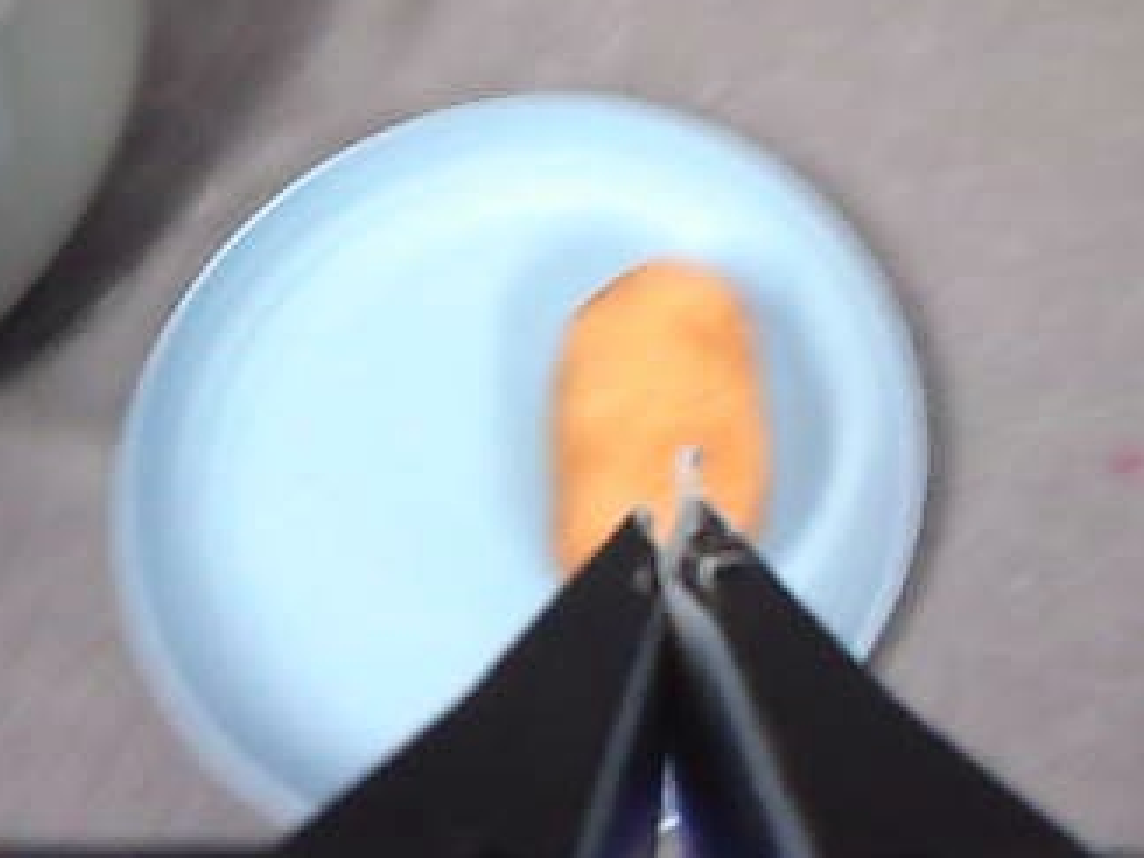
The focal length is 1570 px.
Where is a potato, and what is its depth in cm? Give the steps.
Pixel: (655, 400)
Edges: (556, 420), (765, 412)
Span in the image = √((765 − 556)² + (420 − 412)²) = 209 px
Physical span ≈ 4.9 cm
Depth = focal length × physical span ÷ span in the image = 1570 × 4.9 ÷ 209 = 36.8 cm
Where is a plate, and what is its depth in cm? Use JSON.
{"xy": [372, 425], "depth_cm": 42.0}
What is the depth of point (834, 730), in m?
0.09
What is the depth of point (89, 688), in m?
0.39
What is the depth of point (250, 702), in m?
0.38
